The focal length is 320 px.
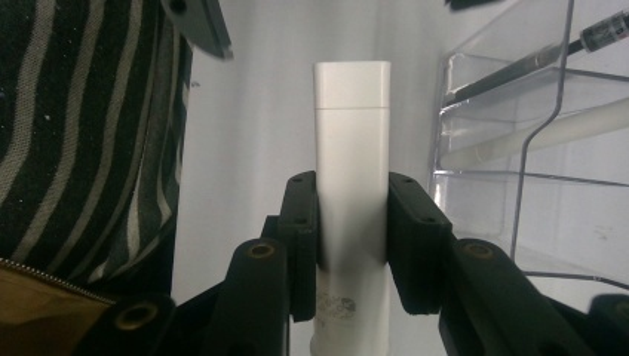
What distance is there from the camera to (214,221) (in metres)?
0.207

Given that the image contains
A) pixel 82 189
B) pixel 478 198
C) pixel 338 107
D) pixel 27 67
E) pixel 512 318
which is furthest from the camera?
pixel 478 198

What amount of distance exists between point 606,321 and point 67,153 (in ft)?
0.798

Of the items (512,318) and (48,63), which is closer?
(512,318)

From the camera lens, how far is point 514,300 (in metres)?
0.052

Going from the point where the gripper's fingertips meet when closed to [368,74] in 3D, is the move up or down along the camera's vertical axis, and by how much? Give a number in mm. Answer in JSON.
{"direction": "up", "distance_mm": 31}

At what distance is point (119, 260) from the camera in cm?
22.5

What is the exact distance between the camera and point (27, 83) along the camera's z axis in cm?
17.0

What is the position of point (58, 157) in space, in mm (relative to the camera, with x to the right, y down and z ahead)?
(-150, -12, 188)

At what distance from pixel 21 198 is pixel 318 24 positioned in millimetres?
202

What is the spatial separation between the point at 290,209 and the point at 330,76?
31mm

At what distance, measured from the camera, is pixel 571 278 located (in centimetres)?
23.7

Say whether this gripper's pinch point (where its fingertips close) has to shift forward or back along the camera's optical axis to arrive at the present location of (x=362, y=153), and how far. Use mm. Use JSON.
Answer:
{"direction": "back", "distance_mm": 39}

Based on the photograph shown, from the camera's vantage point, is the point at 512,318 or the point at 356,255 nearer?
the point at 512,318

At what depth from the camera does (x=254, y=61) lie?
206 mm

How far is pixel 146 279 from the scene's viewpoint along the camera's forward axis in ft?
0.908

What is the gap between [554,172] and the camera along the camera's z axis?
23.2cm

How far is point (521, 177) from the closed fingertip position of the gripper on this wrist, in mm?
83

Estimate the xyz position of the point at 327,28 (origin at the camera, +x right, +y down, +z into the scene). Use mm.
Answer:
(9, -98, 210)

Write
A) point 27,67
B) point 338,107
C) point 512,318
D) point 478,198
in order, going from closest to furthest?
point 512,318 < point 338,107 < point 27,67 < point 478,198

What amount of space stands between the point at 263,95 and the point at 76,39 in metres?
0.109

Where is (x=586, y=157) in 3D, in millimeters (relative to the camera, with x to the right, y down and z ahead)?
(200, -15, 234)

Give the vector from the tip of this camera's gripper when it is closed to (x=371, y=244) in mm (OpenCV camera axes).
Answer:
(5, 8, -34)

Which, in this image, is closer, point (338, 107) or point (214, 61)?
point (338, 107)

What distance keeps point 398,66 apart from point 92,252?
0.247m

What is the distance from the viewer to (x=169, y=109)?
0.230 m
